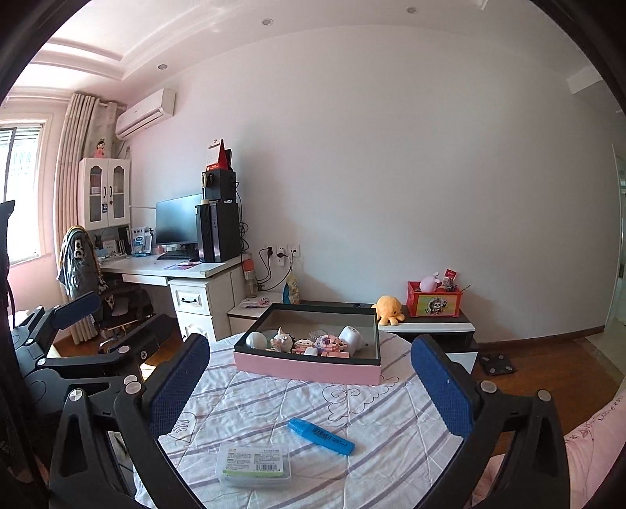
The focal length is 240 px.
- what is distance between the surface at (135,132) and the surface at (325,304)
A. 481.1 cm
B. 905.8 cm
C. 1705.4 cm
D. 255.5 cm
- D. 255.5 cm
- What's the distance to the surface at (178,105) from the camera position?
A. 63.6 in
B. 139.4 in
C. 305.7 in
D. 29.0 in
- A. 63.6 in
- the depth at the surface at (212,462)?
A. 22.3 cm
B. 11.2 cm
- A. 22.3 cm
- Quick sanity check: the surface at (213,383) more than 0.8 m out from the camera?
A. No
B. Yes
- A. No
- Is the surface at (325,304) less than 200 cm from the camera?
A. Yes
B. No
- A. Yes
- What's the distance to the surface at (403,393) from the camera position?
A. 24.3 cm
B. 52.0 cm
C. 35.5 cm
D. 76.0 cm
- C. 35.5 cm
